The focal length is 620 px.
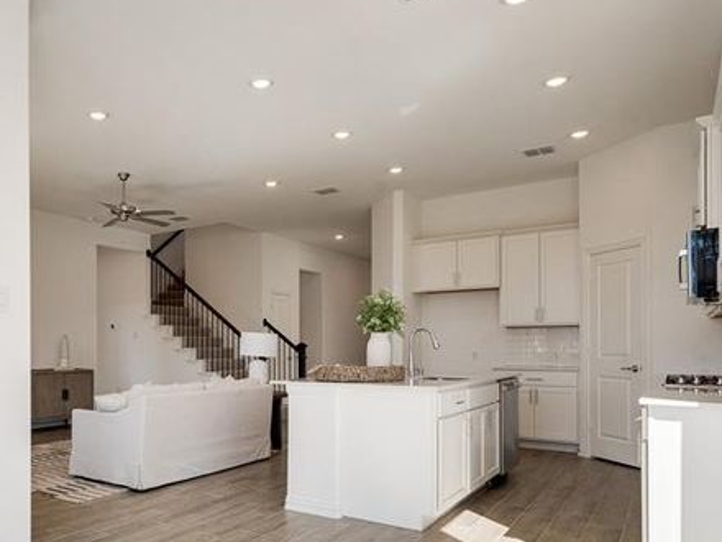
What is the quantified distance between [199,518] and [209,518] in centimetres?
7

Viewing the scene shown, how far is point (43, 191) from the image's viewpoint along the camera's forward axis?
737cm

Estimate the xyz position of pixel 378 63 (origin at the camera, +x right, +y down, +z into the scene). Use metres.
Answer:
(0.05, -1.44, 4.77)

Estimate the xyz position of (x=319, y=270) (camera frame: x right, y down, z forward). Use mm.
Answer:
(-897, 25, 12092)

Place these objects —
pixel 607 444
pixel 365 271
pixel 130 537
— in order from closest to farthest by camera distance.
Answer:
pixel 130 537, pixel 607 444, pixel 365 271

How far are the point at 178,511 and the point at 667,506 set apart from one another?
274 centimetres

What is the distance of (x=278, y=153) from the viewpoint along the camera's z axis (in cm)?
663

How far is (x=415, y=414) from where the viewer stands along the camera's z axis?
399 centimetres

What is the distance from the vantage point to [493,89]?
540 cm

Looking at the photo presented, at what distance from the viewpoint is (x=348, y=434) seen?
13.6 feet

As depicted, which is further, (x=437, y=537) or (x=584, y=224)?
(x=584, y=224)

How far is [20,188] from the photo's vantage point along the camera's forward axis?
9.51 feet

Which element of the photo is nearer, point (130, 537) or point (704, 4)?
point (130, 537)

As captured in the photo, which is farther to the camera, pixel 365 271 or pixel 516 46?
pixel 365 271

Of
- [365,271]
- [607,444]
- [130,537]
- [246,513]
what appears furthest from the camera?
[365,271]

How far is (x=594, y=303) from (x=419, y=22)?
398 cm

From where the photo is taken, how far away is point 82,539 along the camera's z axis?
10.4 feet

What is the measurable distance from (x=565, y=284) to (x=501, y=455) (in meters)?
2.76

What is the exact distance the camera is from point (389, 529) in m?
3.82

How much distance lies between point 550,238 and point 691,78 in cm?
250

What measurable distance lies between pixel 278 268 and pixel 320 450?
6888mm

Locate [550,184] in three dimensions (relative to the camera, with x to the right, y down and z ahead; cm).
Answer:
(208, -94, 819)

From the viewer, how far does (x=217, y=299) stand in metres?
10.6
